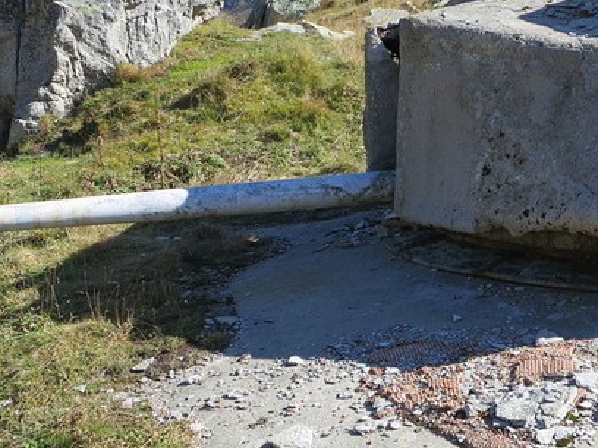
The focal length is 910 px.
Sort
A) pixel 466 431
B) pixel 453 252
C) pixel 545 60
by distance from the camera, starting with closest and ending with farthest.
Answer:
pixel 466 431 → pixel 545 60 → pixel 453 252

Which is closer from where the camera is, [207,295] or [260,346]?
[260,346]

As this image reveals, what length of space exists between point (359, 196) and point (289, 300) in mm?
1011

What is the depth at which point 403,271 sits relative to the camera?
6.69 metres

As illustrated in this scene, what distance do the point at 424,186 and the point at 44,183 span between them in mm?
5898

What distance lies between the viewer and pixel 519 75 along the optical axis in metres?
5.61

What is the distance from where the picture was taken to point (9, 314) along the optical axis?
664cm

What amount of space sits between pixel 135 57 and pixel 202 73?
43.8 inches

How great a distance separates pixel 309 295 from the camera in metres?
6.58

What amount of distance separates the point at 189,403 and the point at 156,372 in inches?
19.0

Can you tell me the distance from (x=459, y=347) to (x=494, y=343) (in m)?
0.22

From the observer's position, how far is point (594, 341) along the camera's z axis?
524 centimetres

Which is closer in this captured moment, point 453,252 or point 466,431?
point 466,431

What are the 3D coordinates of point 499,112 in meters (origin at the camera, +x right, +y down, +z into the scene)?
(1.28, -0.72, 5.71)

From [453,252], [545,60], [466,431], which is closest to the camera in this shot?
[466,431]

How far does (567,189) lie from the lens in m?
5.27

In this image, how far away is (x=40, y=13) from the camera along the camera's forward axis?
513 inches

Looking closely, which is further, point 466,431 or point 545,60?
point 545,60

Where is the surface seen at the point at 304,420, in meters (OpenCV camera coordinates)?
(0.03, 1.04, 4.84)

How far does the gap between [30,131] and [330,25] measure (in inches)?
292

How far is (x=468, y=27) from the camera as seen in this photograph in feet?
19.3

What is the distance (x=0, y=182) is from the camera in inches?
434

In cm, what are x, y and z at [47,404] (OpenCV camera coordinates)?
(-134, 98, 513)
